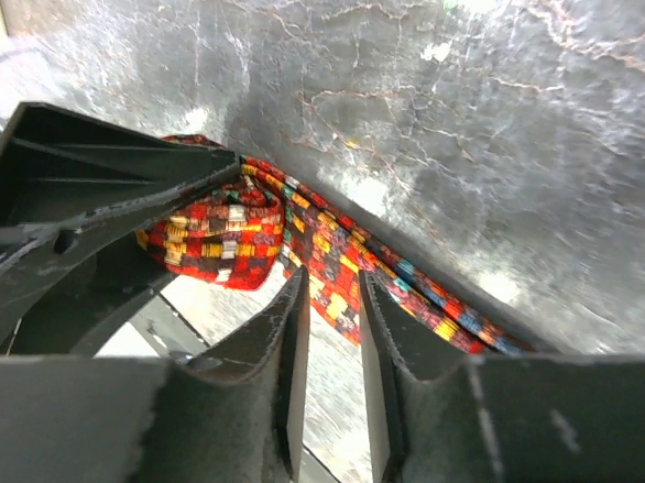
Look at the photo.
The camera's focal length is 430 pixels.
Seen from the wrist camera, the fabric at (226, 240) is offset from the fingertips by 0.05 m left.
